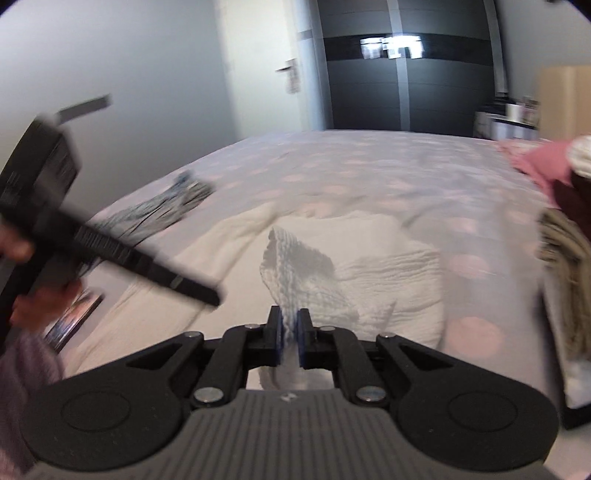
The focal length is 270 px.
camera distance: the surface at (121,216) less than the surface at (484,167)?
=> Yes
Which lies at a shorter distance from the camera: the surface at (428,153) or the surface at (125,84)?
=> surface at (428,153)
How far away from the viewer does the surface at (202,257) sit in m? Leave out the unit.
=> 0.499
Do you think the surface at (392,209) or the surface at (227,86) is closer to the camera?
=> surface at (392,209)
